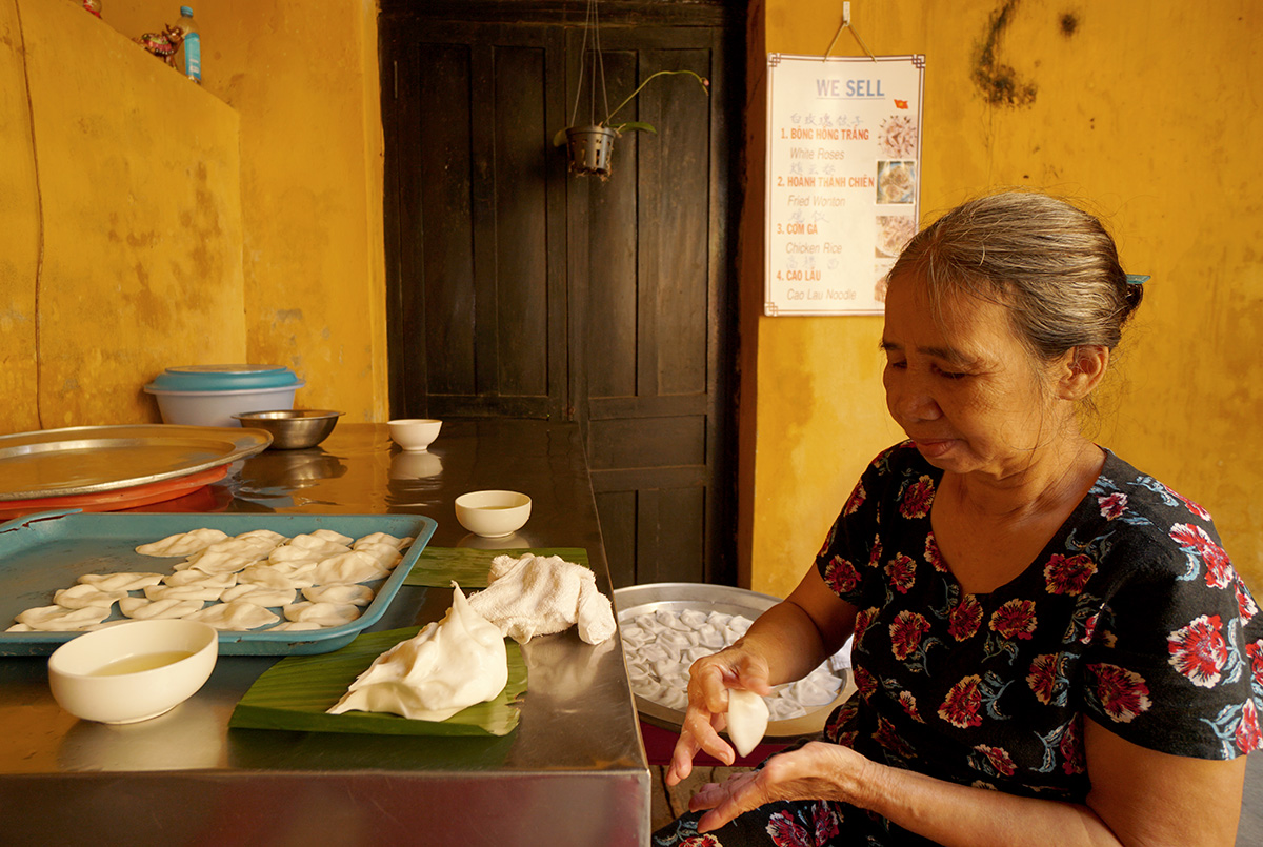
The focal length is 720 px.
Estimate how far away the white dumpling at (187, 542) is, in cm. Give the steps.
Opposite edges: (140, 554), (225, 533)
Physical size ~ 14.8 cm
Size in pixels = sqrt((225 - 140)**2 + (554 - 533)**2) = 88 px
Depth = focal length * physical size / size in pixels = 720 * 14.8 / 88 = 121.1 cm
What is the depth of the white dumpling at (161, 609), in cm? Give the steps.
Opposite edges: (118, 603), (203, 606)
Physical size ~ 11.3 cm
Size in pixels = sqrt((203 - 118)**2 + (606 - 603)**2) = 85 px
Depth = focal length * physical size / size in pixels = 720 * 11.3 / 85 = 95.7 cm
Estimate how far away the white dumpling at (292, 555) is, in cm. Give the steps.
Opposite edges: (271, 551), (324, 557)
Physical size ~ 8.5 cm
Size in pixels = sqrt((324 - 271)**2 + (557 - 551)**2) = 53 px
Depth = focal length * physical size / size in pixels = 720 * 8.5 / 53 = 115.5 cm
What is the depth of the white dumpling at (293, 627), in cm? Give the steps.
Opposite edges: (264, 630), (322, 626)
Physical size ~ 7.2 cm
Size in pixels = sqrt((322 - 264)**2 + (630 - 626)**2) = 58 px
Depth = focal length * physical size / size in pixels = 720 * 7.2 / 58 = 89.4 cm
